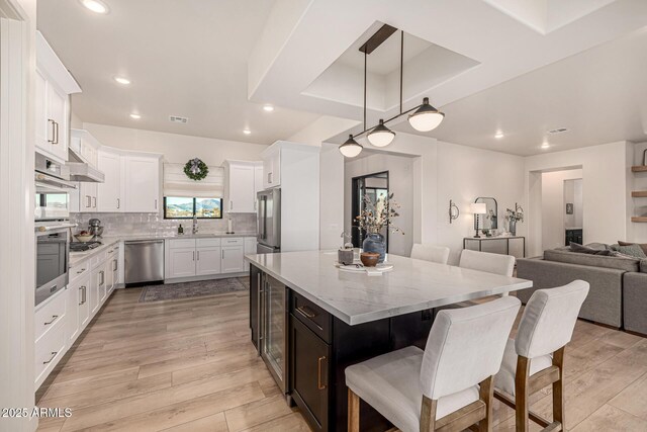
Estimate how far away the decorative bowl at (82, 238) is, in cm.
424.2
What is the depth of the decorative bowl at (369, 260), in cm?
228.9
